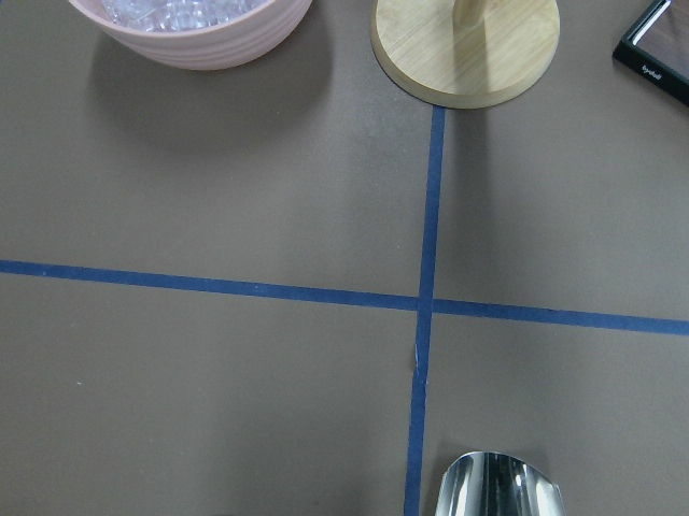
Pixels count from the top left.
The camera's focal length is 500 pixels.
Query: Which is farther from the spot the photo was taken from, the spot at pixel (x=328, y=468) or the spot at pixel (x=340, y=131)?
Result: That's the spot at pixel (x=340, y=131).
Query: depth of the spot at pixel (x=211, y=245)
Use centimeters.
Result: It's 37.6 centimetres away.
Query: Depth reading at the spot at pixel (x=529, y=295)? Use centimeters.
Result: Around 35.3 centimetres.
